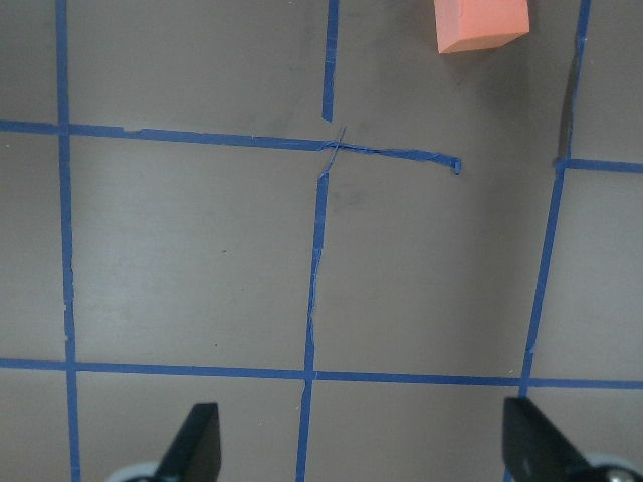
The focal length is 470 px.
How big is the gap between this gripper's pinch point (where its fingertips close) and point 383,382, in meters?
0.364

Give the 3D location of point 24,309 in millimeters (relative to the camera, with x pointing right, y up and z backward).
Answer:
(-301, -68, -469)

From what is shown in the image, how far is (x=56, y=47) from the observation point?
1.379ft

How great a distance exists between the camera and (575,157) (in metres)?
0.467

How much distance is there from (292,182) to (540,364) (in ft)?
1.101

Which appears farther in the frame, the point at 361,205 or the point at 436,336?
the point at 436,336

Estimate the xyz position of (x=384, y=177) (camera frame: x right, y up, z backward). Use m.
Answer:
(0.061, 0.065, -0.461)

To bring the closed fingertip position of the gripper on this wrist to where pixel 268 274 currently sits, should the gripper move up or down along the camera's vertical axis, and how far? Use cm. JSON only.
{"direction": "up", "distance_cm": 2.5}

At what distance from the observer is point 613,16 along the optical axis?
442 mm

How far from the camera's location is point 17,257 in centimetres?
45.8

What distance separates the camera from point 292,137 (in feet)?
1.472

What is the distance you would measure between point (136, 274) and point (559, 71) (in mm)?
461

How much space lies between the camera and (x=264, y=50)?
16.97 inches

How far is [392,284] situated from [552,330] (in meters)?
0.185

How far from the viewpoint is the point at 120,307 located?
0.474 meters

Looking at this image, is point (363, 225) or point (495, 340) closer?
point (363, 225)

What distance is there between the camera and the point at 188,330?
0.483m

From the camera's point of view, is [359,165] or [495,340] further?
[495,340]

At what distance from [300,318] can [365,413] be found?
13.2 cm

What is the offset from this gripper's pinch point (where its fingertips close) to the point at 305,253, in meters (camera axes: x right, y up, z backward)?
(-0.029, 0.047, -0.313)

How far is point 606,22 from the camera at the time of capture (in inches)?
17.42

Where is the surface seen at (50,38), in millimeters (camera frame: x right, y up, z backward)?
(-246, 184, -419)

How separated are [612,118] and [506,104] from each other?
0.109 metres

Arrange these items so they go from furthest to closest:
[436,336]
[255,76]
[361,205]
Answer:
[436,336] → [361,205] → [255,76]

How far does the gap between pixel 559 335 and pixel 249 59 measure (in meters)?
0.430

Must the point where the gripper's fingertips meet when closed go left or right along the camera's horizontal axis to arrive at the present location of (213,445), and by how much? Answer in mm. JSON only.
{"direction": "left", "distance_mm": 45}

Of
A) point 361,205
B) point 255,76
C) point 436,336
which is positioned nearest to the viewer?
point 255,76
